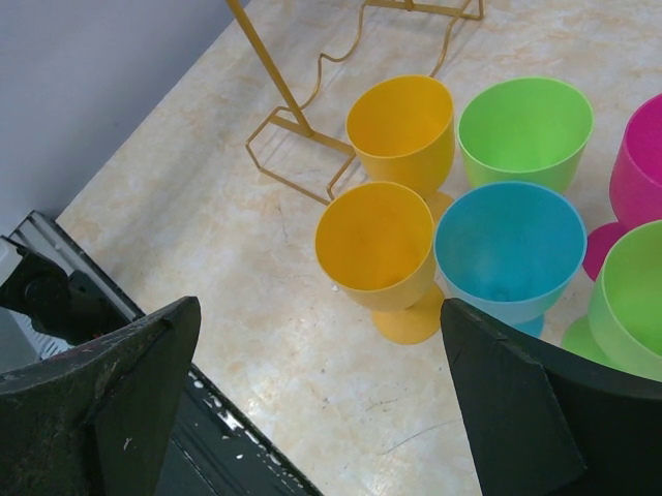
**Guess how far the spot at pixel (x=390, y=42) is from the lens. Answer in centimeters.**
59.0 cm.

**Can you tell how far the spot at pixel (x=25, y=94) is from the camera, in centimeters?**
62.9 cm.

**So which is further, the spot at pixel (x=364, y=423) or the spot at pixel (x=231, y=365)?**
The spot at pixel (x=231, y=365).

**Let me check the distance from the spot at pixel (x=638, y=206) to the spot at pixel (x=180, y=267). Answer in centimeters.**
49.0 cm.

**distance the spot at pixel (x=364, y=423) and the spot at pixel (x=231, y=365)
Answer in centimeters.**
16.4 cm.

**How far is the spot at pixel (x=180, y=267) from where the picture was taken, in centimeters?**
53.9 cm.

